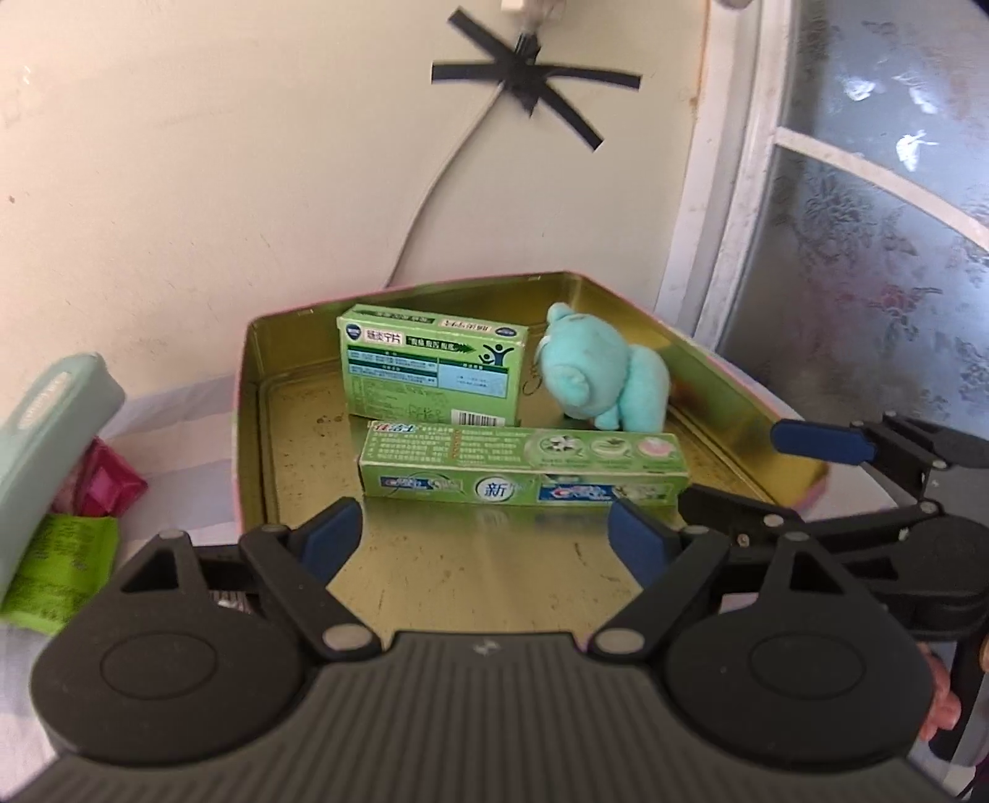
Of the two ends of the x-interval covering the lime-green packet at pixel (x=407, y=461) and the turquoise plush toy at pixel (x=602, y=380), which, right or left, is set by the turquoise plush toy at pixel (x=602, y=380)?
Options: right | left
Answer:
right
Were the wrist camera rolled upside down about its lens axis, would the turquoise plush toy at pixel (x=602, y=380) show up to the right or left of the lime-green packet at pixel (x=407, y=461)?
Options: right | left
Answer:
left
